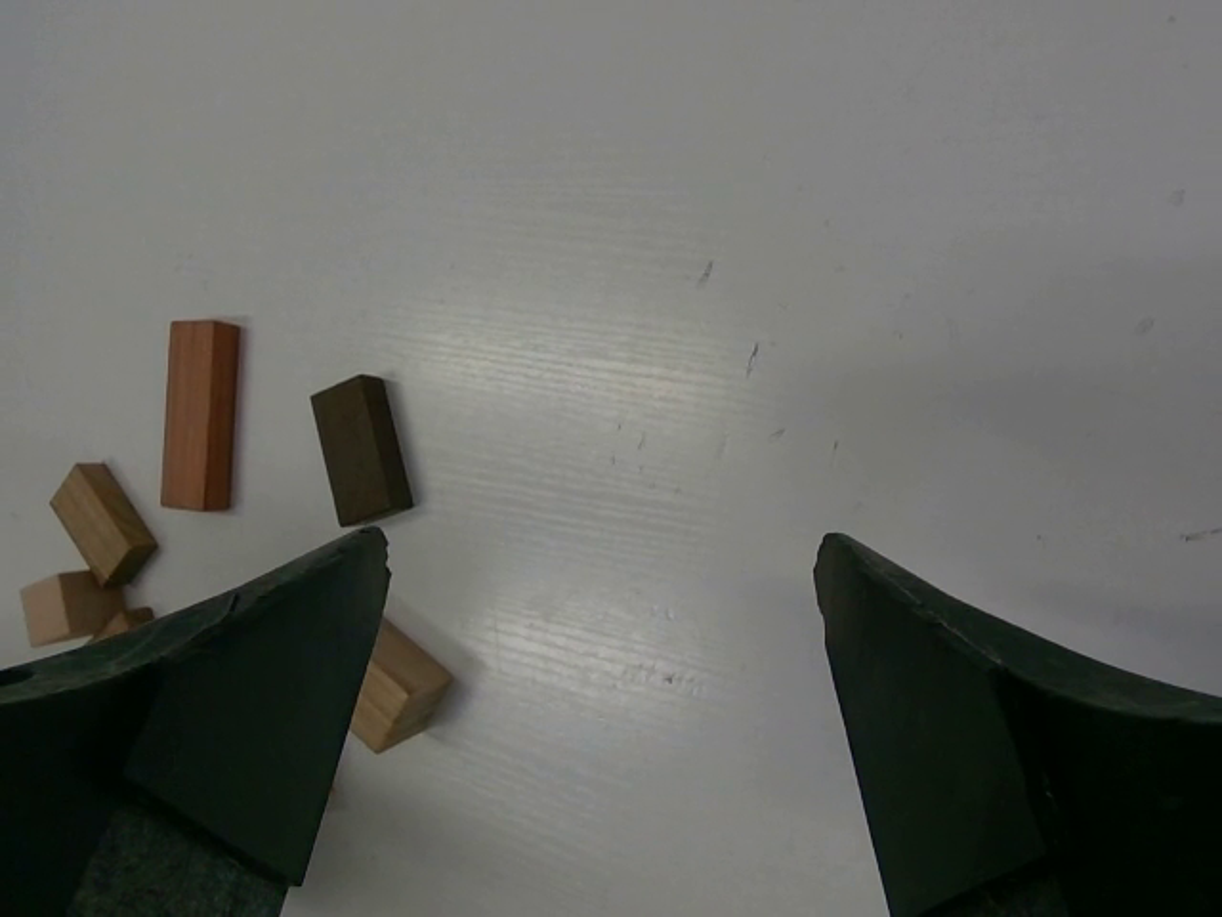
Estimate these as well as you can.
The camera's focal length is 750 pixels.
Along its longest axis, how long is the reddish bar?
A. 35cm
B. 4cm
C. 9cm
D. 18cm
C. 9cm
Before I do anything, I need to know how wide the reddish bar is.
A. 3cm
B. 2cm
A. 3cm
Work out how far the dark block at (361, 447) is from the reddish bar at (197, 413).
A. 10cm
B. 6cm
A. 10cm
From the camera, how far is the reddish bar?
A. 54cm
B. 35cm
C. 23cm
B. 35cm
